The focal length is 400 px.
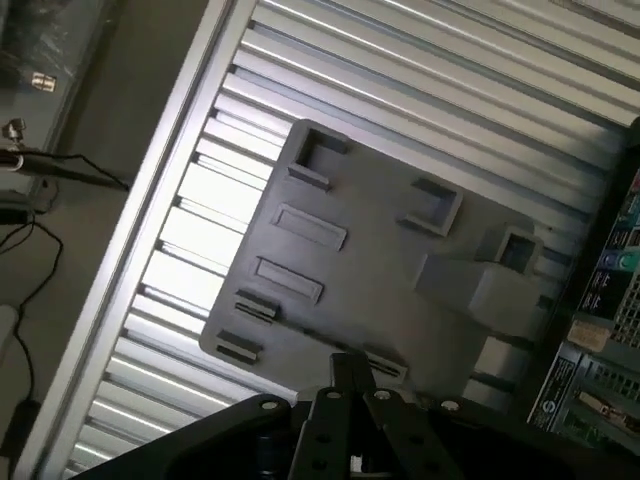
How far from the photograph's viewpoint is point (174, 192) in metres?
0.327

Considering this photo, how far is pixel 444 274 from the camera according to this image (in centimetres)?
25.3

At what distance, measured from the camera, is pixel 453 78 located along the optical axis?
0.328 metres

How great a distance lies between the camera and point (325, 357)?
0.320 meters

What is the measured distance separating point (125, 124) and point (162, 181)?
38.83 inches

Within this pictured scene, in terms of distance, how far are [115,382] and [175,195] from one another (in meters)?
0.167

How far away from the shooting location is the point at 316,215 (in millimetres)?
319

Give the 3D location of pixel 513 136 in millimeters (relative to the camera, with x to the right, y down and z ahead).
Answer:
(163, -91, 328)

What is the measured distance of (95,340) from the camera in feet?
1.097

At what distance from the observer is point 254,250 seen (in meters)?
0.320

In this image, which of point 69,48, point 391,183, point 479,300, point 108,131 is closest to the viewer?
point 479,300

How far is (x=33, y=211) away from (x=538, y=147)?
53.14 inches

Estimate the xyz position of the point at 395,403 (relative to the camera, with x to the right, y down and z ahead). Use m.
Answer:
(0.020, 0.041, 0.101)

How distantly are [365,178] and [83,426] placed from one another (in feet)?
1.032

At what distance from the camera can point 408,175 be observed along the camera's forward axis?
321 mm

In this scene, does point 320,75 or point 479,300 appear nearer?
point 479,300

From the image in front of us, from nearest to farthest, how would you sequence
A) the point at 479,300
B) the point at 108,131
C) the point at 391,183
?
the point at 479,300
the point at 391,183
the point at 108,131

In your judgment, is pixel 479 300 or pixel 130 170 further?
pixel 130 170

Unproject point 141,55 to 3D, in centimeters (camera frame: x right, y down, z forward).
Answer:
(-52.7, -56.0, 115.5)

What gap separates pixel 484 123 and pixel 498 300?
0.201m

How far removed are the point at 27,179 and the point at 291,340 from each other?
110.8 cm

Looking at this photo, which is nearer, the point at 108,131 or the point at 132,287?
the point at 132,287

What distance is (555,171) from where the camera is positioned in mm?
328
